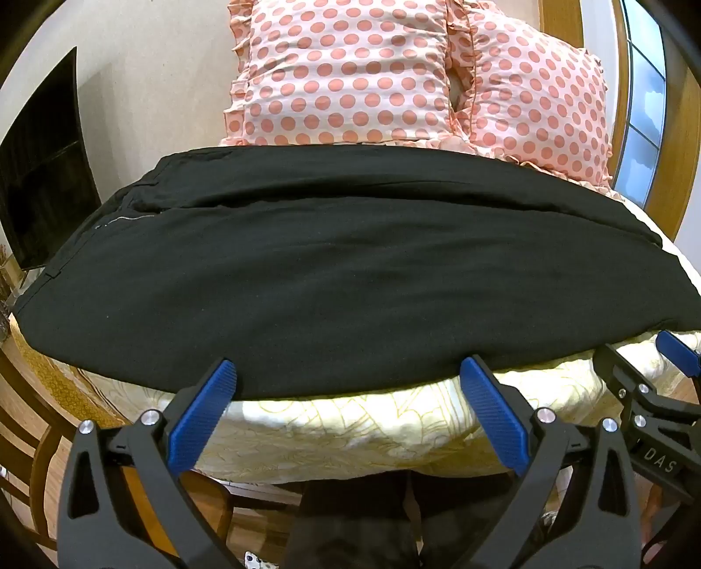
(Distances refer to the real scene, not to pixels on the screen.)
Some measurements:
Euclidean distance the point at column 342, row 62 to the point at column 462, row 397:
21 inches
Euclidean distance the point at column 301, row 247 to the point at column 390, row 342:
3 inches
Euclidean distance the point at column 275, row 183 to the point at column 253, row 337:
7 inches
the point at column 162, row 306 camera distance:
5 inches
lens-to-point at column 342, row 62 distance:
14 inches
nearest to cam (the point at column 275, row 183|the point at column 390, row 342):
The point at column 390, row 342
